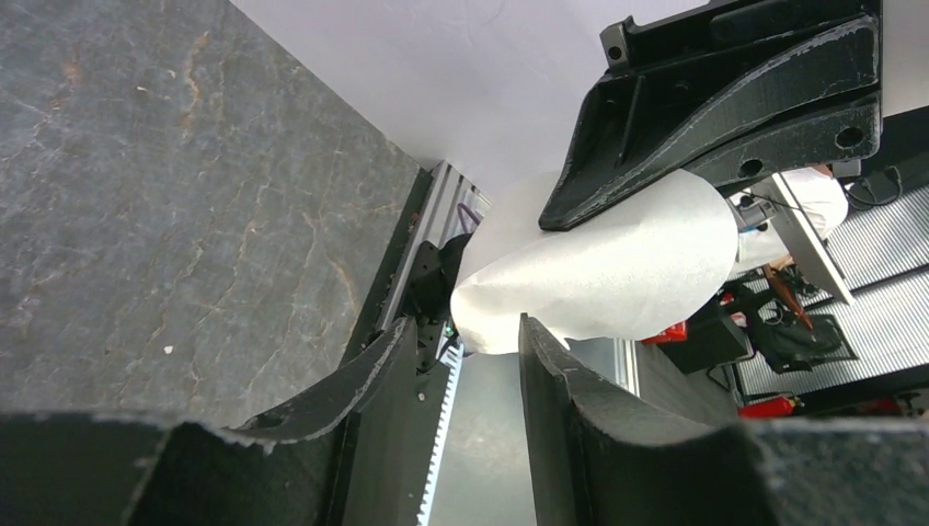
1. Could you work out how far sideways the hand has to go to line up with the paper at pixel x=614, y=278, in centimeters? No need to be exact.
Looks like 5 centimetres to the right.
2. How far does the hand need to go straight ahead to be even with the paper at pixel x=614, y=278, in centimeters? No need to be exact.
2 centimetres forward.
